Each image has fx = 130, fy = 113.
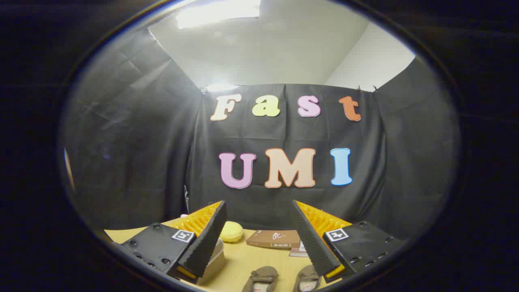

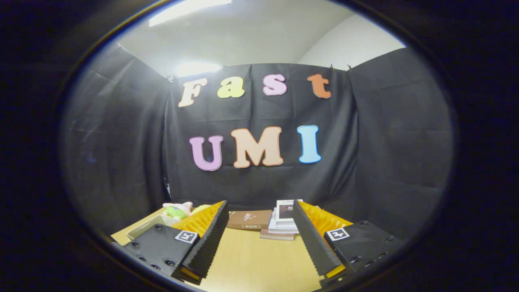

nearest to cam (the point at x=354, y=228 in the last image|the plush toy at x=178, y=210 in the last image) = point at x=354, y=228 in the last image
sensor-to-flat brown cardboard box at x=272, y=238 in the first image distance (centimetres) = 51.9
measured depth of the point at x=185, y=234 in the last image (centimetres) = 6.1
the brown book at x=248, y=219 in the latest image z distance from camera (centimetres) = 62.2
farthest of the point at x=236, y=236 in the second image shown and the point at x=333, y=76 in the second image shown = point at x=333, y=76 in the second image shown
